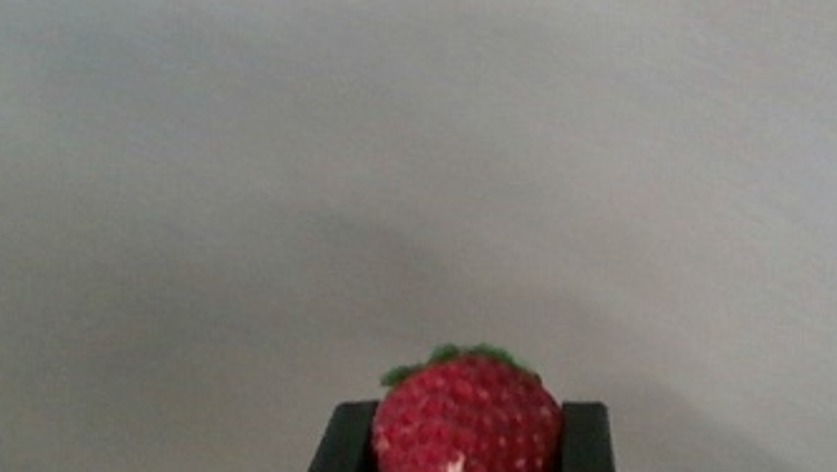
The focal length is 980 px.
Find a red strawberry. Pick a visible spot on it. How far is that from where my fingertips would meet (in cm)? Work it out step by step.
Where the fingertips would meet: at (471, 458), depth ≈ 16.4 cm
Red strawberry: at (470, 425), depth ≈ 14.3 cm
Forward = object depth − fingertip depth = 14.3 − 16.4 = -2.1 cm
Right of the fingertips ≈ 0.1 cm
Down from the fingertips ≈ -1.2 cm
Total distance = √(forward² + right² + down²) = √((-2.1)² + 0.1² + (-1.2)²) = 2.4 cm
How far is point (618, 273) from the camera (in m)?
0.214
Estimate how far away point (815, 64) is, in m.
0.211
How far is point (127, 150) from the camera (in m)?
0.227
